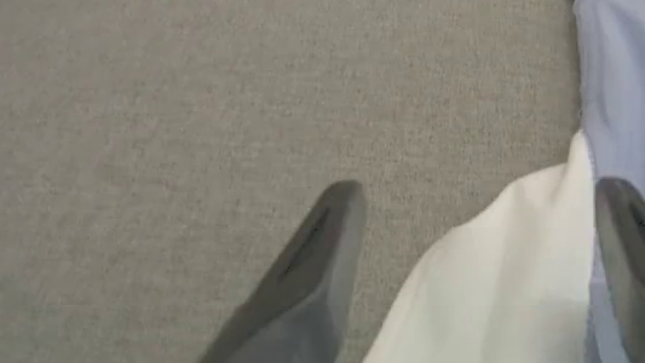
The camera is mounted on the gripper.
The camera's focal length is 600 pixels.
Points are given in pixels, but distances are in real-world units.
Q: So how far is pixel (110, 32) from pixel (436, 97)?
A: 15.3cm.
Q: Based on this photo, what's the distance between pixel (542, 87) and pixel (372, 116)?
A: 7.3cm.
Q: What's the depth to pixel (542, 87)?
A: 23.3cm.
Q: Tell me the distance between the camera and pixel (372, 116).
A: 23.4cm.
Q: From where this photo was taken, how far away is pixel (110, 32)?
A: 28.9cm.
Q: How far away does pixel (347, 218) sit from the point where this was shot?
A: 10.2cm.
